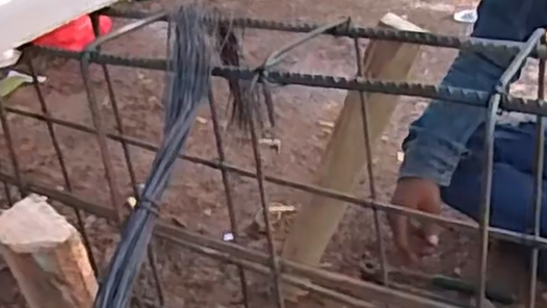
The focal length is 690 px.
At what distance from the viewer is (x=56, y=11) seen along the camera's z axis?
756 millimetres

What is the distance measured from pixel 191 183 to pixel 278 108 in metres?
0.352

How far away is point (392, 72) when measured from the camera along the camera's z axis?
2.674 feet

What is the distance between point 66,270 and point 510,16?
78.6 cm

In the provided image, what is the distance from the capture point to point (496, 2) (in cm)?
105.2

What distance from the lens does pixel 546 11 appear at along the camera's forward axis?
3.396 feet

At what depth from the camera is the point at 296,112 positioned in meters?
1.689

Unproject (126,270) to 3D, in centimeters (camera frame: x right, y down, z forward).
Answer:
(-8.3, 6.5, 40.6)

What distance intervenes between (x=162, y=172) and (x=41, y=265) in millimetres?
119

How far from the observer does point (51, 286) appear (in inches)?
20.39

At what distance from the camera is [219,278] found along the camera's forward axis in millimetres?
1149

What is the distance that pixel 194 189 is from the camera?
4.552ft

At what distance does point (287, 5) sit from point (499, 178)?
5.299 ft

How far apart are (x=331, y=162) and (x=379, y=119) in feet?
0.307

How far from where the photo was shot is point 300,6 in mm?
2504

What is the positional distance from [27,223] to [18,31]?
29.4 centimetres

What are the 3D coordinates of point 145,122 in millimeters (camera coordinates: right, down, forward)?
(-309, -80, 1697)

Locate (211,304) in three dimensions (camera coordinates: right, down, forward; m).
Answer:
(-0.093, 0.227, 1.091)
